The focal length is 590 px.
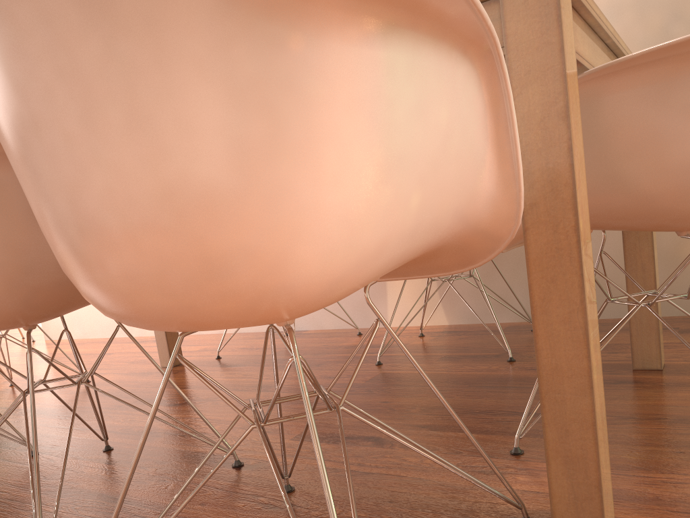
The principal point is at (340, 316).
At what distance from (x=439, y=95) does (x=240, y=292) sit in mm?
305

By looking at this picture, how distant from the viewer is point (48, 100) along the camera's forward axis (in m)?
0.55

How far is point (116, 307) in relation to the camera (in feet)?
2.15

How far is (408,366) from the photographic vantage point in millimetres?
2106

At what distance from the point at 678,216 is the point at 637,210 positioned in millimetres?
69

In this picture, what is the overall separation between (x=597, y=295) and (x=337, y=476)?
1637 mm

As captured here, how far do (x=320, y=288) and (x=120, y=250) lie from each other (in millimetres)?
204

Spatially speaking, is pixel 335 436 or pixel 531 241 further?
pixel 335 436

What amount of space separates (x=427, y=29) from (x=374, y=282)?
13.8 inches

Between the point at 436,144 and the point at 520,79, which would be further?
the point at 520,79

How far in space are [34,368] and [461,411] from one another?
105 inches

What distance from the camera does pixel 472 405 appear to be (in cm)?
158

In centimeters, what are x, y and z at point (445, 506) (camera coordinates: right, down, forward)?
(19, 33, 105)

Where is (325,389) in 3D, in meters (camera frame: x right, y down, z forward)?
(-0.02, 0.11, 0.91)

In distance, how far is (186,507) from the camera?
120cm

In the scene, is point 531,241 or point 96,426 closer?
point 531,241

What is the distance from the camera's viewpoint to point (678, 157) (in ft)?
3.24

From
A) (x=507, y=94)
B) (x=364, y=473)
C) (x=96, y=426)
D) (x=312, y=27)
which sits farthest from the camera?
(x=96, y=426)

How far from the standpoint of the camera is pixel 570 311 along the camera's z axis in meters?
0.82

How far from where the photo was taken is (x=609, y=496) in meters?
0.89

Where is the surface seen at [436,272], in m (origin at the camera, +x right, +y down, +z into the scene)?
(0.15, -0.07, 0.96)

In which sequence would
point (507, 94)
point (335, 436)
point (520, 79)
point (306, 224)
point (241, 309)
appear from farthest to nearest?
point (335, 436) → point (520, 79) → point (507, 94) → point (241, 309) → point (306, 224)

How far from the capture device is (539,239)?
32.5 inches
